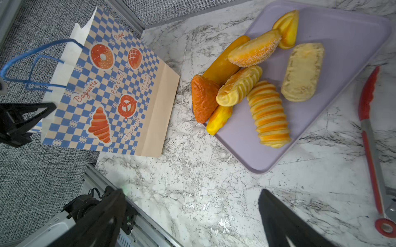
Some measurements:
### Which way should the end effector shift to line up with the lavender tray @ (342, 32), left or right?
Right.

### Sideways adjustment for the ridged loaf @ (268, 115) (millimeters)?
165 millimeters to the right.

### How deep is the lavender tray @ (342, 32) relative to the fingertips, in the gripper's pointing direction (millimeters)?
279 millimeters.

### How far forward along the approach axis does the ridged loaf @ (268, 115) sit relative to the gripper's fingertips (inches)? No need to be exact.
8 inches.

